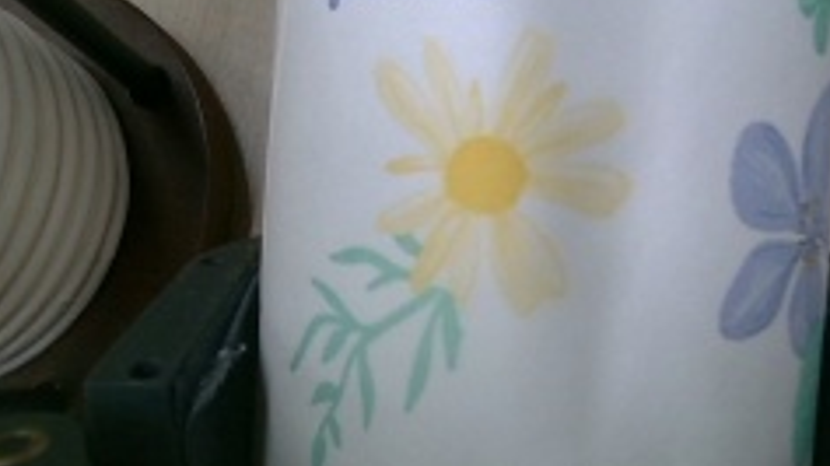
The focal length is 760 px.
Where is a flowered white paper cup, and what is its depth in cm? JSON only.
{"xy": [565, 15], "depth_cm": 4.8}
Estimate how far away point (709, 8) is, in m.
0.049
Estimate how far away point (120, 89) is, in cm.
15.1
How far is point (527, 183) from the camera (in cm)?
4.9
